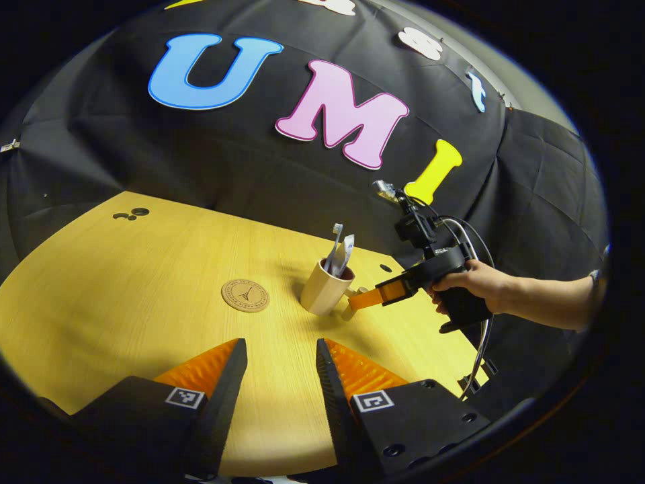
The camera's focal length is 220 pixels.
What is the distance between the camera and the table @ (125, 302)?
(A) 8.3 inches
(B) 19.5 inches
(C) 29.8 inches
(D) 12.7 inches
Answer:
A
Could you tell me how far apart the table @ (125, 302) and the cream cup @ (324, 290) really are?
(A) 129.3 inches
(B) 28.9 inches
(C) 13.7 inches
(D) 61.1 inches
Answer:
C
which one closer to camera, pixel (351, 104) or the round cork coaster @ (245, 295)?
(A) pixel (351, 104)
(B) the round cork coaster @ (245, 295)
Answer:
B
Find the distance between the white toothpaste tube @ (347, 252) and the camera.
(A) 52.2 inches
(B) 8.6 inches
(C) 15.6 inches
(D) 28.6 inches
Answer:
C
What is the distance between the camera and the cream cup @ (324, 290)?
(A) 15.2 inches
(B) 26.8 inches
Answer:
A
Is it pixel (173, 106) or pixel (364, 206) that's closer to the camera?
(A) pixel (364, 206)
(B) pixel (173, 106)
Answer:
B
From where this photo was taken, how far away is pixel (291, 368)?
(A) 4.4 inches
(B) 6.8 inches
(C) 10.5 inches
Answer:
C
